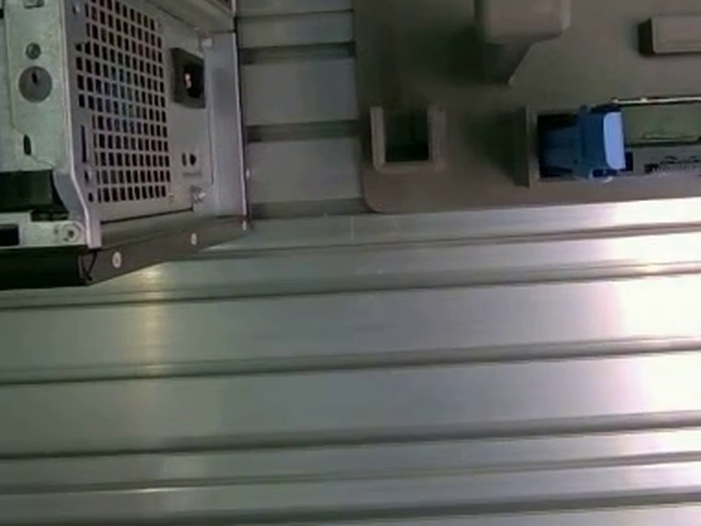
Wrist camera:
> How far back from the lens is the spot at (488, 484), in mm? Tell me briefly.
Close to 382 millimetres.
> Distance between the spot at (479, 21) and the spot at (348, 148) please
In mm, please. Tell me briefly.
About 159 millimetres, straight-line.
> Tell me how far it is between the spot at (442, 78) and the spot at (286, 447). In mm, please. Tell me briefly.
Looks like 206 millimetres.
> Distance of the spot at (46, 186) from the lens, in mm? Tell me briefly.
That's 212 millimetres.
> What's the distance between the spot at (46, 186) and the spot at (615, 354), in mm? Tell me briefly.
Somewhere around 276 millimetres.
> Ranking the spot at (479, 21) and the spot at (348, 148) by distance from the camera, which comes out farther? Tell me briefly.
That would be the spot at (348, 148).
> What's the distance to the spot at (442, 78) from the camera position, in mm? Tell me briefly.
About 354 millimetres from the camera.
